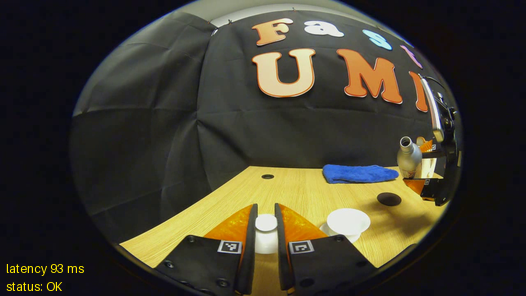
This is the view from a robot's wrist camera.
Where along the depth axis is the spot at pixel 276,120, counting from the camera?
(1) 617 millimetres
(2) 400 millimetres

1

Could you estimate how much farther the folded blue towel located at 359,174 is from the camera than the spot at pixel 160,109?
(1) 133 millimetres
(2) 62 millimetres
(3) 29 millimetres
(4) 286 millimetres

2

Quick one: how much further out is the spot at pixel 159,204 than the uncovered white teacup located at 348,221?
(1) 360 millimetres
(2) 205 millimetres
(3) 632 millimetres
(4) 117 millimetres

2

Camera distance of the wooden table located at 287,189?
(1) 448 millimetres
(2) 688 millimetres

1

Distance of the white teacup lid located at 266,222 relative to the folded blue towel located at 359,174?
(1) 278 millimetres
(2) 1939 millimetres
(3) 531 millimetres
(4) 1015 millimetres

3

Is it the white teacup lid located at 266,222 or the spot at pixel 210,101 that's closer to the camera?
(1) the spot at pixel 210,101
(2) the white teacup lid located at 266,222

2

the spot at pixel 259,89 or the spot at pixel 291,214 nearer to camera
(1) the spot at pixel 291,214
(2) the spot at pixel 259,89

1

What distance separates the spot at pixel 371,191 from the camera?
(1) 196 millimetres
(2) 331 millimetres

2

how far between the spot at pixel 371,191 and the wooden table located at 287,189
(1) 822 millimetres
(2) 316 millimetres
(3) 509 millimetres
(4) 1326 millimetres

2

